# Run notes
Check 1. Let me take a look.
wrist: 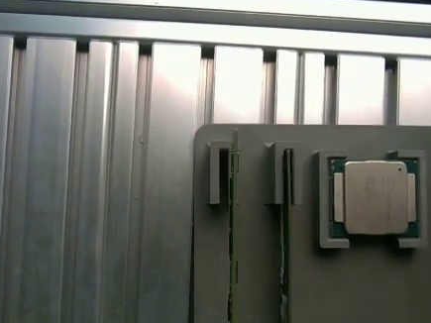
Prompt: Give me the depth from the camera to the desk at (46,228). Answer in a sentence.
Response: The camera sees the desk at (46,228) at a depth of 239 mm.

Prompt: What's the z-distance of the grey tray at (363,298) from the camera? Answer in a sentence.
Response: The grey tray at (363,298) is at a depth of 233 mm.

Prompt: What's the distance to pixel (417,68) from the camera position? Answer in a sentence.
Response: From where the picture was taken, pixel (417,68) is about 261 mm away.

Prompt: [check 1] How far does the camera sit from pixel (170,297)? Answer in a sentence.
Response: As far as I can tell, pixel (170,297) is 235 mm from the camera.

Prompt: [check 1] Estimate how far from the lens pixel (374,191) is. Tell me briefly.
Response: The range from the camera to pixel (374,191) is 228 mm.

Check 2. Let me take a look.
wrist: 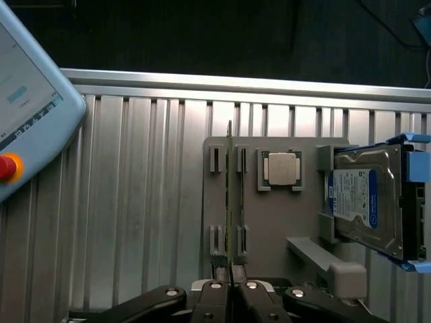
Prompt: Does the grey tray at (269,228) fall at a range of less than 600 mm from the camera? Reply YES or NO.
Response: YES

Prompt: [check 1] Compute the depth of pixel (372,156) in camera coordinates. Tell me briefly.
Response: The range from the camera to pixel (372,156) is 244 mm.

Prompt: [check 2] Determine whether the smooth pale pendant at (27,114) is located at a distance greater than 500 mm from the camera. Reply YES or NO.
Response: NO

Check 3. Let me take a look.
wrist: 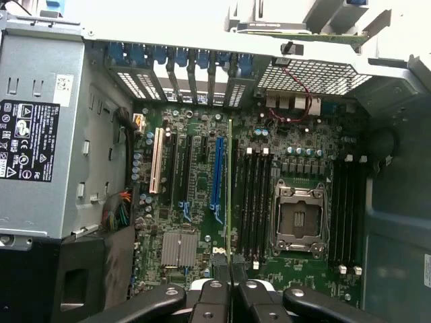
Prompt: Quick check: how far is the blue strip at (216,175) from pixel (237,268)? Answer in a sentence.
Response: The distance from the blue strip at (216,175) to pixel (237,268) is 220 mm.

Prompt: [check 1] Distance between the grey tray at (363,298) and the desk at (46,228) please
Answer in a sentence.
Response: A string stretched from the grey tray at (363,298) to the desk at (46,228) would measure 201 mm.

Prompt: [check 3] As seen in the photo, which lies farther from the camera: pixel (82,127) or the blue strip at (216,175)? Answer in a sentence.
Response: Between pixel (82,127) and the blue strip at (216,175), the one lying at greater depth is the blue strip at (216,175).

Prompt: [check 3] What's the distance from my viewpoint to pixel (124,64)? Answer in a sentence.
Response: Relative to the camera, pixel (124,64) sits at a depth of 257 mm.

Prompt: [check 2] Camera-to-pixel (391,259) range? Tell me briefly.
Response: Along the camera's viewing axis, pixel (391,259) is 241 mm out.

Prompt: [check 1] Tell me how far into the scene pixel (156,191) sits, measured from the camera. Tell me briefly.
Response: In camera coordinates, pixel (156,191) has a depth of 243 mm.

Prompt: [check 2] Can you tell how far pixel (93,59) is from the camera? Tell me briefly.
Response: Pixel (93,59) has a depth from the camera of 1230 mm.

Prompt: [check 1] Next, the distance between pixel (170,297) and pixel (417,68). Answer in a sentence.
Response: The segment joining pixel (170,297) and pixel (417,68) has a length of 217 mm.

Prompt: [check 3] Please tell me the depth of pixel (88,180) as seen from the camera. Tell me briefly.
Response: The range from the camera to pixel (88,180) is 250 mm.

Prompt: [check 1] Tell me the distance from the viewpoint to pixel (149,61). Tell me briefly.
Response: Looking through the camera, pixel (149,61) is about 257 mm away.

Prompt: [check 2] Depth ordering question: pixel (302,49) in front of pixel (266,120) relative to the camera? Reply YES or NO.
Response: NO

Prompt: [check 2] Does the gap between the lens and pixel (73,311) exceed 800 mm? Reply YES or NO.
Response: NO

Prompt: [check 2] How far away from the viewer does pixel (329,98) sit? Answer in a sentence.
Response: From where the picture was taken, pixel (329,98) is about 390 mm away.

